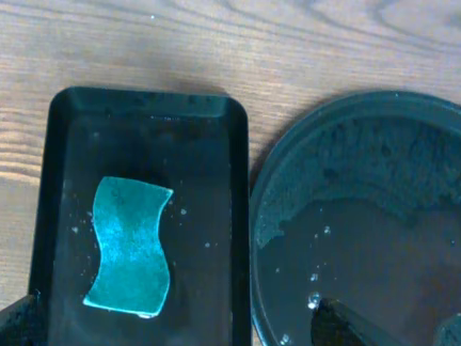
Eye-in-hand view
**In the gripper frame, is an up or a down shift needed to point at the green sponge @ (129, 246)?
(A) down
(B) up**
(A)

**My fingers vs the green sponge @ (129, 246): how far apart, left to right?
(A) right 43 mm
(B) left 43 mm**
(B)

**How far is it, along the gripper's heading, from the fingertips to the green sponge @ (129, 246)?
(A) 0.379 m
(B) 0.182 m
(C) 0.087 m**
(B)

